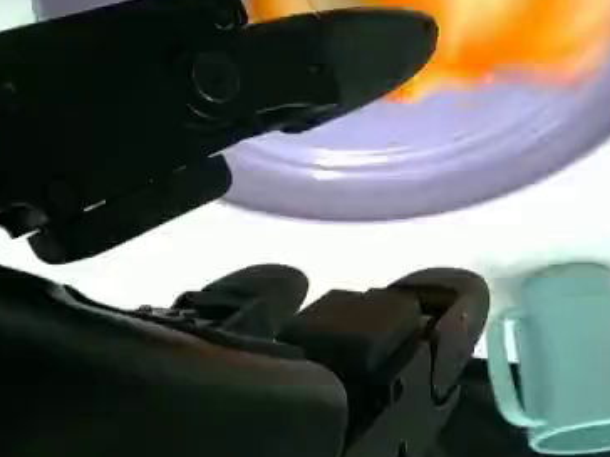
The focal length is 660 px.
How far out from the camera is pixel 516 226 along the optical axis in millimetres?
341

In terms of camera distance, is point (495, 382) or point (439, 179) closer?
point (439, 179)

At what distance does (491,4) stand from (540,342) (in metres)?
0.257

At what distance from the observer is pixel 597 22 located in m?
0.182

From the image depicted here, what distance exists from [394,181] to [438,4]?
0.122 meters

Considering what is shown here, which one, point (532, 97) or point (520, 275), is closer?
point (532, 97)

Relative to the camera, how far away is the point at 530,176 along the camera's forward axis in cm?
26.2

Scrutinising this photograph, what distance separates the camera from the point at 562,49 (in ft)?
0.612

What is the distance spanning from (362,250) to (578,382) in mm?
141

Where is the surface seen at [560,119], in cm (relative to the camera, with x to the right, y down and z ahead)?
(9.9, -4.2, 24.6)

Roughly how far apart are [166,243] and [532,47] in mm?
220

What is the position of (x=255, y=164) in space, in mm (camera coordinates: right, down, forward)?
(-20, -26, 269)

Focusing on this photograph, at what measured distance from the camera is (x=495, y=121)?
25.6 cm

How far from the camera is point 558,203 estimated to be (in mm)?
322

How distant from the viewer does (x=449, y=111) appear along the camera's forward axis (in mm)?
254

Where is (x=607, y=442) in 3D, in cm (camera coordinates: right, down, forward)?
(17.9, 12.8, 37.3)

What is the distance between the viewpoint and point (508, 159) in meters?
0.265

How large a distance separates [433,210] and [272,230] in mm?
92

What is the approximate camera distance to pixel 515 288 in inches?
15.98

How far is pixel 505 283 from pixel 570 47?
0.236m
